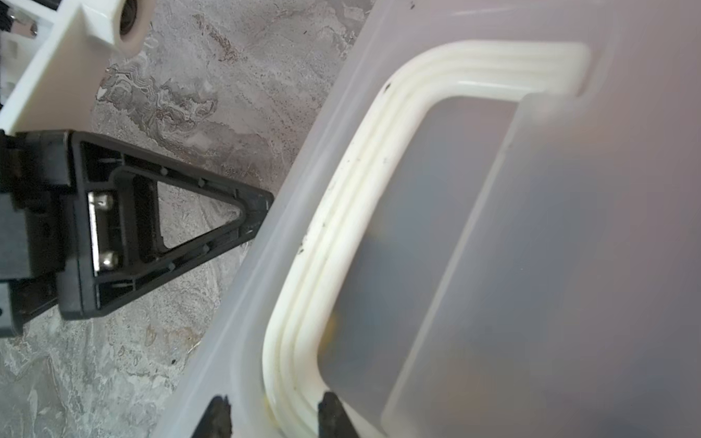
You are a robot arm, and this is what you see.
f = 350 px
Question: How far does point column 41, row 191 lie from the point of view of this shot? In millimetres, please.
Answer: Approximately 103 mm.

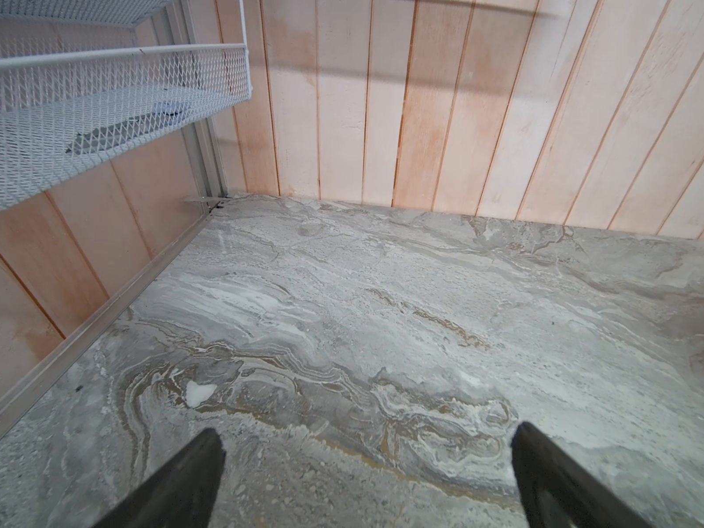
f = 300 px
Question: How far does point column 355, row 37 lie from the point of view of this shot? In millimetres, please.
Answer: Approximately 381 mm.

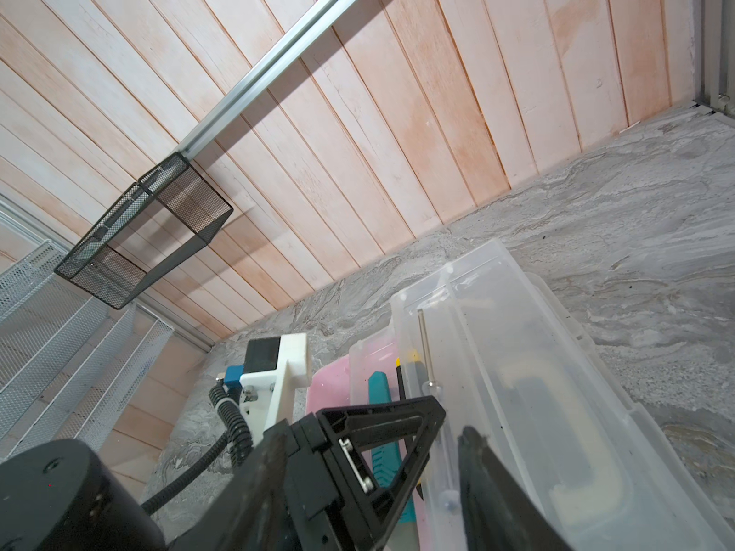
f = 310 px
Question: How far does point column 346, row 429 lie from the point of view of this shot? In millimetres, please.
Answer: Approximately 175 mm.

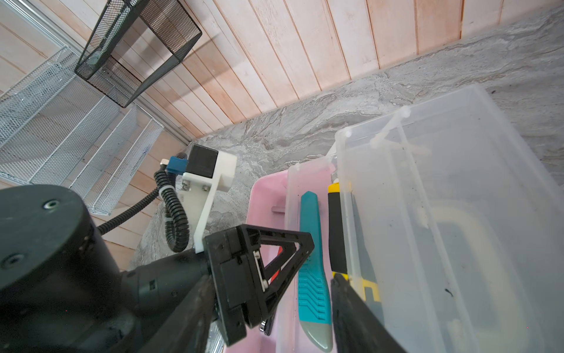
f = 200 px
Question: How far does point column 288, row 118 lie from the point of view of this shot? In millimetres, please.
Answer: Approximately 530 mm.

